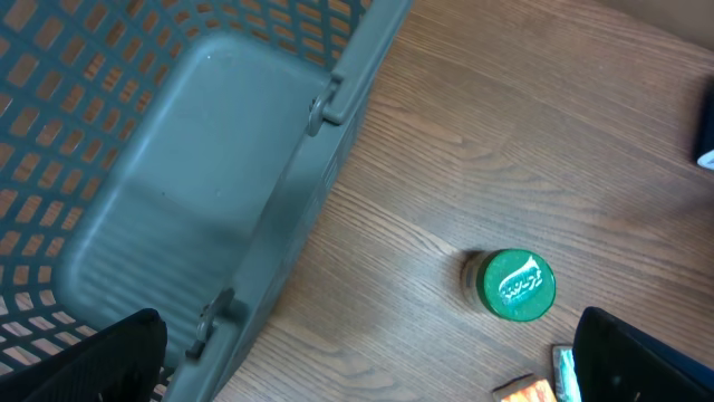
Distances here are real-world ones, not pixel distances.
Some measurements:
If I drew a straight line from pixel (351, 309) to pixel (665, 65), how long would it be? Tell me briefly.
491 mm or so.

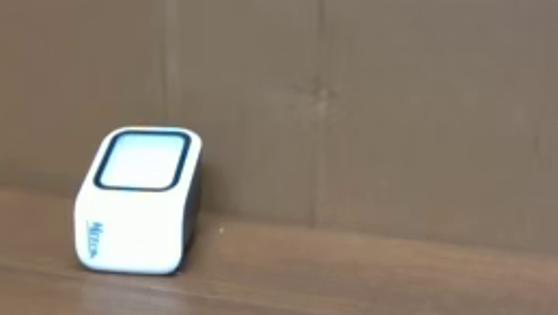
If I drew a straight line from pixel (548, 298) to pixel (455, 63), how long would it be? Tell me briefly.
196 mm or so.

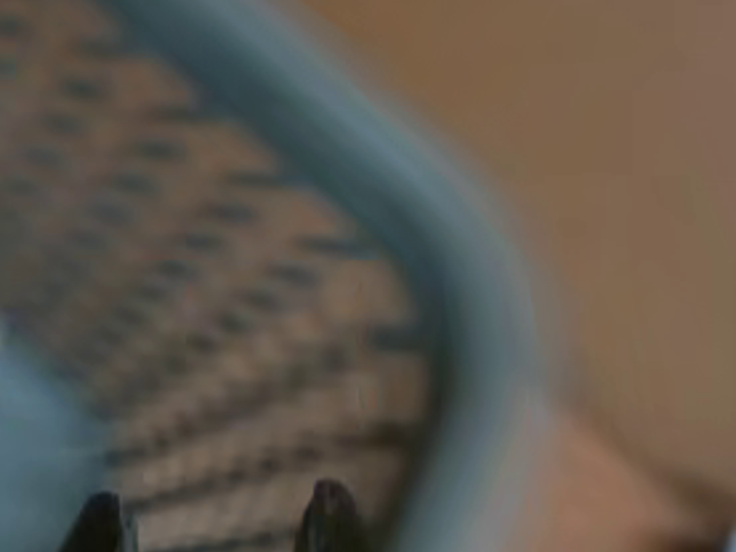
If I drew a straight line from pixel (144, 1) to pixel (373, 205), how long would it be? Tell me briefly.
98 mm or so.

